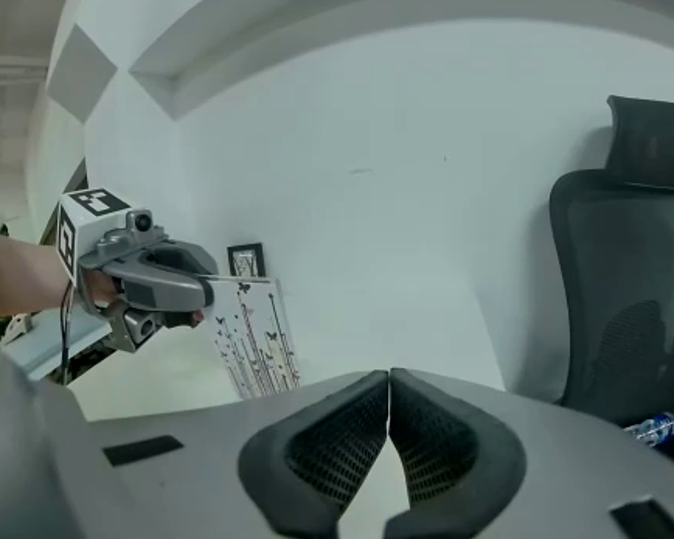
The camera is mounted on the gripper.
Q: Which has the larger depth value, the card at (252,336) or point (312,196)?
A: point (312,196)
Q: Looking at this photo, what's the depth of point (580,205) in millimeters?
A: 246 mm
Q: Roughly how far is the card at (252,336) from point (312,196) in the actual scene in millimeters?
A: 393 mm
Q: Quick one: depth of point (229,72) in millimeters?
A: 491 mm
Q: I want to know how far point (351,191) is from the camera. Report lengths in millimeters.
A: 476 mm
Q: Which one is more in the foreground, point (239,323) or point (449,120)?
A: point (239,323)
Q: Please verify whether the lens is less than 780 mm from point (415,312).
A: yes
